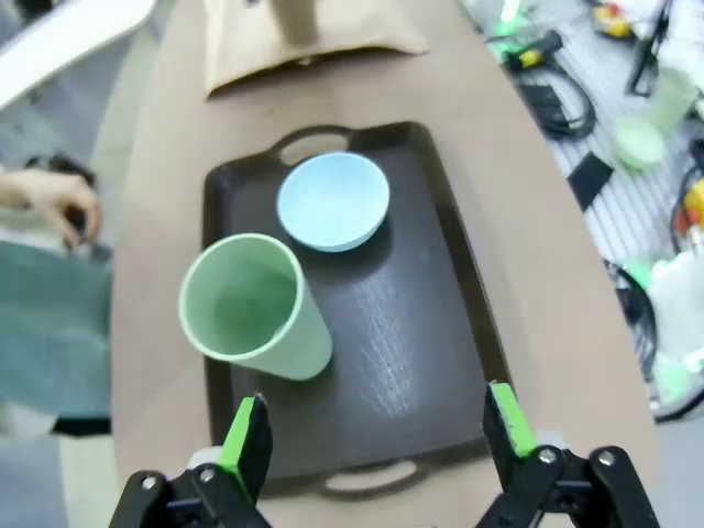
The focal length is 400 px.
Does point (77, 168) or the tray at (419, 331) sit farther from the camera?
point (77, 168)
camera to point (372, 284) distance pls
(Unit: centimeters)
41.4 centimeters
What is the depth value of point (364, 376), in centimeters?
37.6 centimeters
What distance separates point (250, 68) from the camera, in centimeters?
56.9 centimeters
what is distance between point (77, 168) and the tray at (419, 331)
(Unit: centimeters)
184.9 centimeters
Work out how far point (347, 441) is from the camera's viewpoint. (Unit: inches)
13.9 inches
